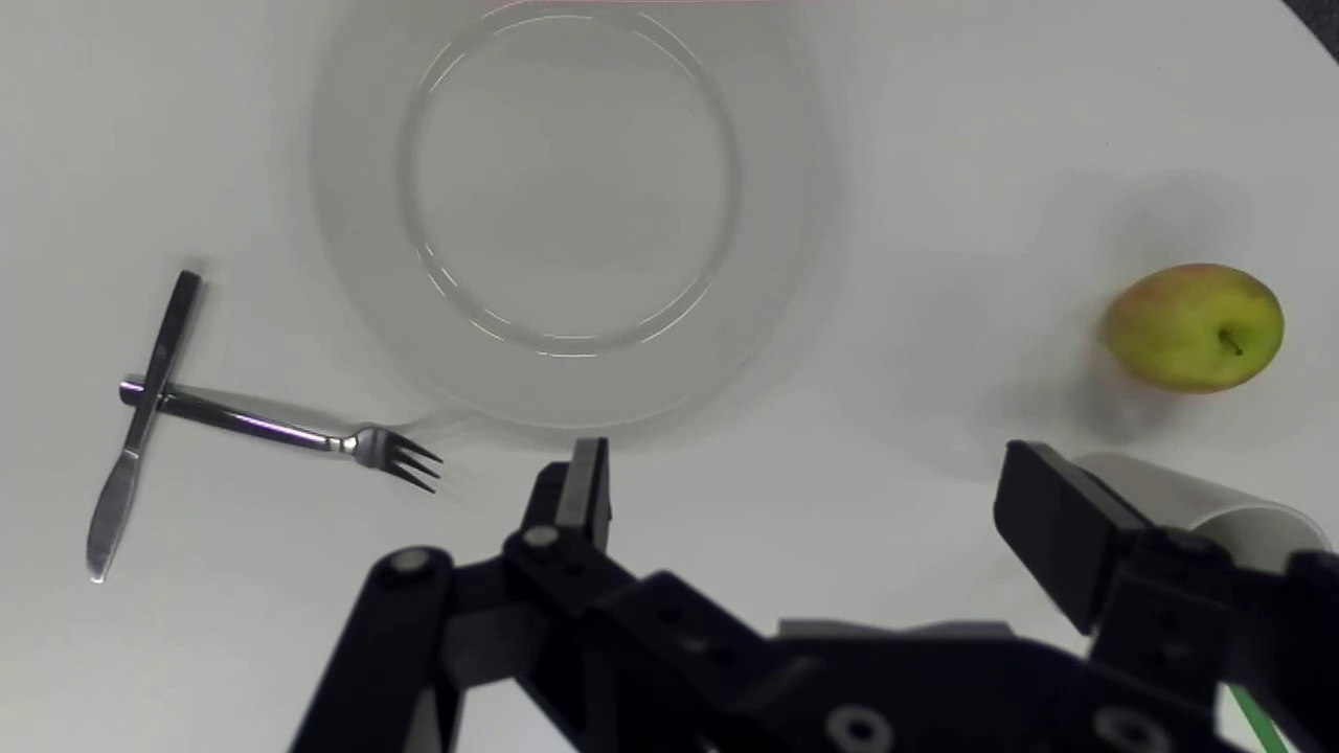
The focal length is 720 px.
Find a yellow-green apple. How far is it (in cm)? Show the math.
Pixel: (1193, 325)
Endpoints: (1190, 264), (1190, 393)
Size in pixels = 393 - 264 = 129 px
Physical size: about 6.6 cm
Depth = focal length * physical size / size in pixels = 720 * 6.6 / 129 = 36.8 cm
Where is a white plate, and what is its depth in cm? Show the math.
Pixel: (574, 387)
Endpoints: (318, 217), (824, 217)
Size in pixels = 824 - 318 = 506 px
Physical size: about 25.9 cm
Depth = focal length * physical size / size in pixels = 720 * 25.9 / 506 = 36.9 cm
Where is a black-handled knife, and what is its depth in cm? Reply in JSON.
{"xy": [112, 511], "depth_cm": 41.8}
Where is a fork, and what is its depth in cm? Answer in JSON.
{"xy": [256, 423], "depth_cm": 40.5}
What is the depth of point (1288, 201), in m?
0.40
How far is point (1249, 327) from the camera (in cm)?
34.9
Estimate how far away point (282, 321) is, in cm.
39.5
